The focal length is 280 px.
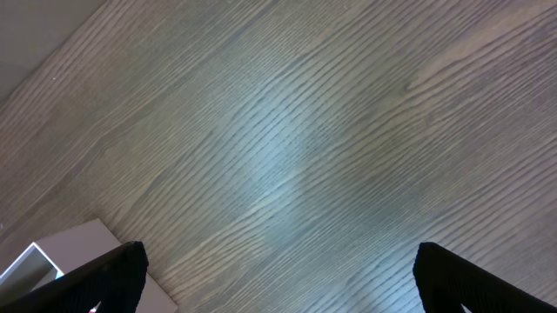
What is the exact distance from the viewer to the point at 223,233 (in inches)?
16.29

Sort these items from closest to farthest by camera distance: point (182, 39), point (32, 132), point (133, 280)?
1. point (133, 280)
2. point (182, 39)
3. point (32, 132)

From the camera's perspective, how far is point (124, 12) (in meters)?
0.42

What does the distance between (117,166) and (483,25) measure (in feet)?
1.78

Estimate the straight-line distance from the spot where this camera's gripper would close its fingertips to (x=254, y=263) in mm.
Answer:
339

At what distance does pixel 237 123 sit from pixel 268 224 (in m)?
0.15

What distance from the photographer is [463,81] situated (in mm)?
362

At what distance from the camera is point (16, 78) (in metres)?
0.43

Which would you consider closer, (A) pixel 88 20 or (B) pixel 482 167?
(B) pixel 482 167

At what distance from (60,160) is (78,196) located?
2.56 inches

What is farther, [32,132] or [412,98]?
[32,132]

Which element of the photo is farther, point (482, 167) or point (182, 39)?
point (182, 39)

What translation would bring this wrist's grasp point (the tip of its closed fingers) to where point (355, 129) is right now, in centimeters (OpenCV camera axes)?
(10.8, -6.9, 28.8)

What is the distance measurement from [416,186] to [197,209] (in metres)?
0.31

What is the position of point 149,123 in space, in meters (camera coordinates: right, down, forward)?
(-0.189, -0.047, 0.421)

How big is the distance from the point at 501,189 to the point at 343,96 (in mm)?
237

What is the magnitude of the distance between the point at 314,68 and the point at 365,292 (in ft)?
1.04

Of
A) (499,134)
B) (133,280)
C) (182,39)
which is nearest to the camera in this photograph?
(133,280)

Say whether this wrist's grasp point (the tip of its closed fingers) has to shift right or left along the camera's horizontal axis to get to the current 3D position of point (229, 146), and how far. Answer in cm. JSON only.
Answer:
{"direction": "left", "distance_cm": 6.7}

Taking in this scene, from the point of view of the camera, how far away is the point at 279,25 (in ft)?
1.28

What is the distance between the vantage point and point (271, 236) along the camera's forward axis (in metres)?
0.40

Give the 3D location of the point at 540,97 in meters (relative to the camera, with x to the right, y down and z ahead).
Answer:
(0.332, -0.072, 0.351)

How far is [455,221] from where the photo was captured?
14.59 inches

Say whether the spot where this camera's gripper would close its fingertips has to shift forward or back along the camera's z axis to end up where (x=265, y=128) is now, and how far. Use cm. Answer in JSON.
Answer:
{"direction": "forward", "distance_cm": 30.4}

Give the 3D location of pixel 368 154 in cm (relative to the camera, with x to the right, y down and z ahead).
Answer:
(12.5, -0.1, 38.2)

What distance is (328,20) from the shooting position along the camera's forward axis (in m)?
0.38

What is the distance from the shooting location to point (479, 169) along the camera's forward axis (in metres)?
0.36
